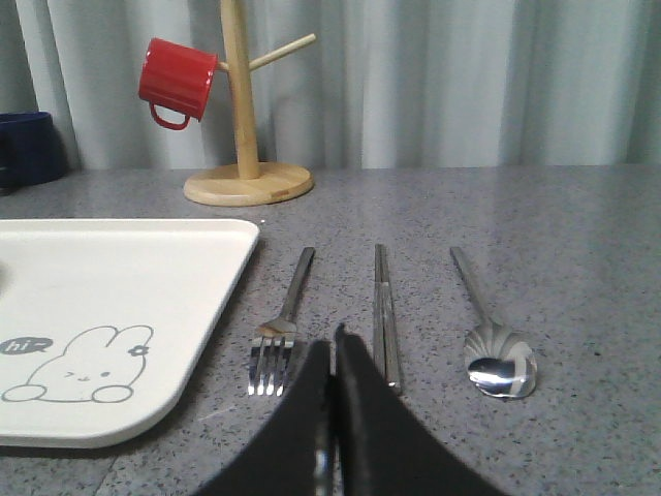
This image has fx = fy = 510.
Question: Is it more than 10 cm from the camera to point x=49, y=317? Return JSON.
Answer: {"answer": true}

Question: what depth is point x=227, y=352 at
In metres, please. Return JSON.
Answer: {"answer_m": 0.295}

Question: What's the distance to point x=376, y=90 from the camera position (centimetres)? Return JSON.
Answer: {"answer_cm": 62.5}

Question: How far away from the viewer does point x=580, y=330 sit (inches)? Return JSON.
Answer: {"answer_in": 12.1}

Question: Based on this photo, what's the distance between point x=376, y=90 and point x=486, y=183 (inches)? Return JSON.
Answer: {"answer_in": 6.9}

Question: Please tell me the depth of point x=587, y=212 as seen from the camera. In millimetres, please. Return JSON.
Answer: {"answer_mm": 490}

